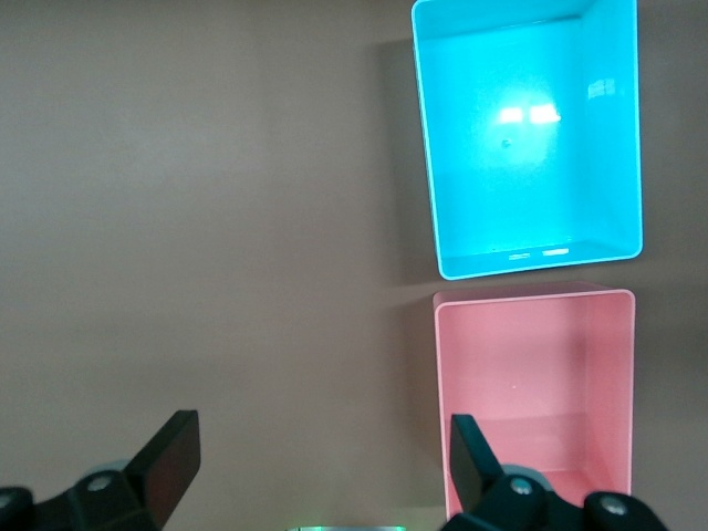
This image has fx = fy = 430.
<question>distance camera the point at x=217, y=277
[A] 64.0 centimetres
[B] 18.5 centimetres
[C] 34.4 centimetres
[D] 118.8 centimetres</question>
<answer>[A] 64.0 centimetres</answer>
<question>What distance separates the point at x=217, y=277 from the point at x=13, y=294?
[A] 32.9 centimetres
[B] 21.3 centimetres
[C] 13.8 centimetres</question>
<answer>[A] 32.9 centimetres</answer>
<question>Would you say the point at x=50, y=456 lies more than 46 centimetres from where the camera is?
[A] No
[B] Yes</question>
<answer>[B] Yes</answer>
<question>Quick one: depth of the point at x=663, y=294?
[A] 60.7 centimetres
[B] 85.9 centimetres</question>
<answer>[A] 60.7 centimetres</answer>
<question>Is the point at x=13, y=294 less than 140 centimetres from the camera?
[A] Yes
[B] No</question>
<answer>[A] Yes</answer>
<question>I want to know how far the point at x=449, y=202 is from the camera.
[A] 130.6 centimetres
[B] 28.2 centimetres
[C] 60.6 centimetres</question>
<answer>[C] 60.6 centimetres</answer>
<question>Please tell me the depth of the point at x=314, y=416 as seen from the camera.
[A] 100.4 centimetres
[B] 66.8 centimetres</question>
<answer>[B] 66.8 centimetres</answer>
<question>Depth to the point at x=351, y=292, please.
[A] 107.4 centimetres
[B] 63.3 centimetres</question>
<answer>[B] 63.3 centimetres</answer>
